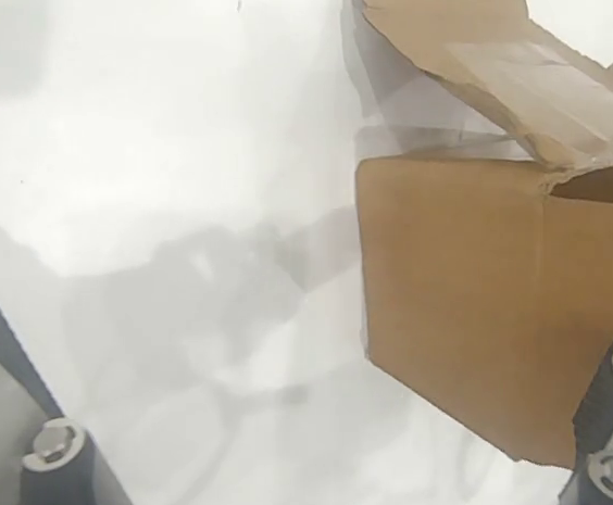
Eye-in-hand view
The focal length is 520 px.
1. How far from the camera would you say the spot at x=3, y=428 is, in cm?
The spot at x=3, y=428 sits about 8.4 centimeters away.
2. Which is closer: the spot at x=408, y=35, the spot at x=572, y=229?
The spot at x=572, y=229 is closest.
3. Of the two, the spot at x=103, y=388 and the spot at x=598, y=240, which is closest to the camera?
The nearer one is the spot at x=598, y=240.
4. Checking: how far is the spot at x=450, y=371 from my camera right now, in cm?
Somewhere near 16.6 centimeters.
